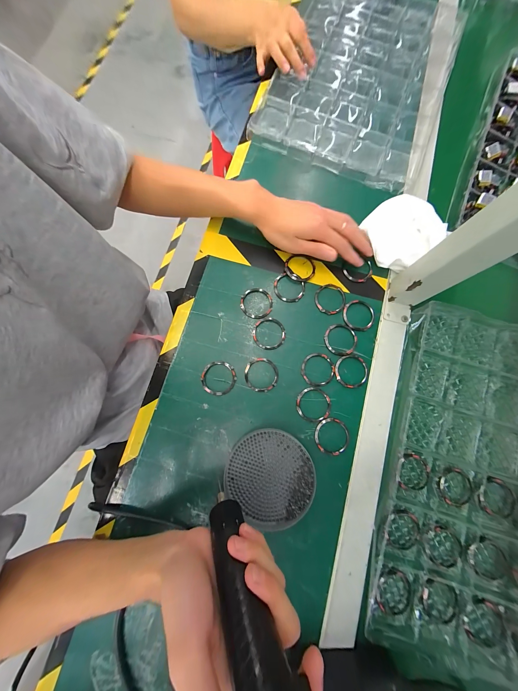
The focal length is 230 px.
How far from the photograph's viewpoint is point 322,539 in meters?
0.29

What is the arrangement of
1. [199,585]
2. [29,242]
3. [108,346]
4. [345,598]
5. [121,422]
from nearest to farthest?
1. [199,585]
2. [29,242]
3. [345,598]
4. [108,346]
5. [121,422]

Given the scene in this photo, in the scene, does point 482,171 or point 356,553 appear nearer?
point 356,553

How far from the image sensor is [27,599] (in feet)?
0.73

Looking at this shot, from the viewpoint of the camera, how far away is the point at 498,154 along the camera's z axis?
0.40 m

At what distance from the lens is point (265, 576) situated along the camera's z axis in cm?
17.6

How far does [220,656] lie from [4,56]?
19.16 inches

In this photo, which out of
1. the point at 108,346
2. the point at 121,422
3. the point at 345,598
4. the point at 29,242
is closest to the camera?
the point at 29,242

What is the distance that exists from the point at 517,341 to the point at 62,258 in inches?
24.06

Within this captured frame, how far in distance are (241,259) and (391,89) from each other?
0.46m

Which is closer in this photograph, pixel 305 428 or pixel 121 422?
pixel 305 428

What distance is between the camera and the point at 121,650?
0.865 ft

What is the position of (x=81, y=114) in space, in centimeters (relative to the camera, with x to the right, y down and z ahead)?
(-18.9, -24.5, 23.9)

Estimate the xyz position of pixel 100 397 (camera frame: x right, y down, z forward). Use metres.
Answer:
(-0.233, 0.076, 0.332)

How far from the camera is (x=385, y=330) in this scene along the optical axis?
1.119 feet

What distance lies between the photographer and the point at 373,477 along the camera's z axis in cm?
30.4

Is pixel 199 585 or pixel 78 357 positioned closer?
pixel 199 585

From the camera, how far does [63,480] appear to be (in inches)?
38.21

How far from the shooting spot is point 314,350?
0.33 metres

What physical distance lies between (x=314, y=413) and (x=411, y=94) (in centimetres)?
63.5

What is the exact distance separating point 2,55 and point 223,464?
1.465ft

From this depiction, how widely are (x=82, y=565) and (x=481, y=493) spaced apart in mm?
488

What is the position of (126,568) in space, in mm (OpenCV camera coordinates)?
(-119, 201, 203)
